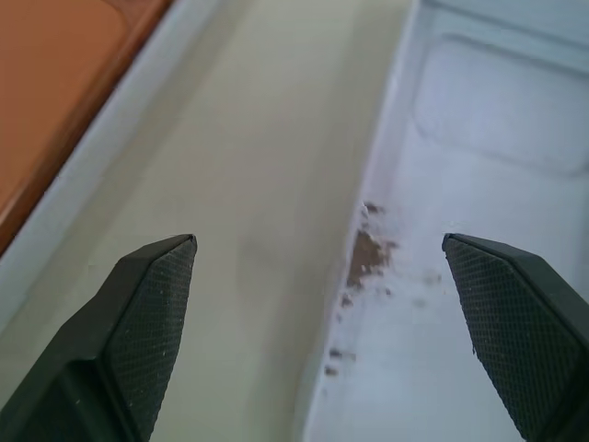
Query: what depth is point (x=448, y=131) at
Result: 154 millimetres
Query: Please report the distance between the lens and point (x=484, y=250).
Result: 85 millimetres
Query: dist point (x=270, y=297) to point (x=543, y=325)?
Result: 92 millimetres
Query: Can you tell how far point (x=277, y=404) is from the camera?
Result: 132 millimetres
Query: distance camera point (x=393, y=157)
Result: 150 millimetres
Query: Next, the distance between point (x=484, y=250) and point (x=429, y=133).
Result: 82 millimetres
